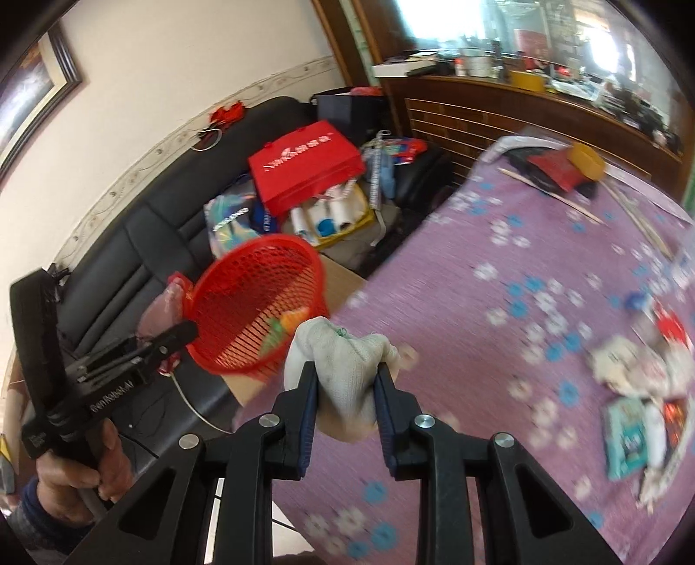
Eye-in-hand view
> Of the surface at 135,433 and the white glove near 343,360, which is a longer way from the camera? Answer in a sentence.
The surface at 135,433 is more distant.
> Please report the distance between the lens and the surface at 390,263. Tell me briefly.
Looks like 12.6 in.
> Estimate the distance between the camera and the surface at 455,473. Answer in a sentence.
It's 2.0 in away.
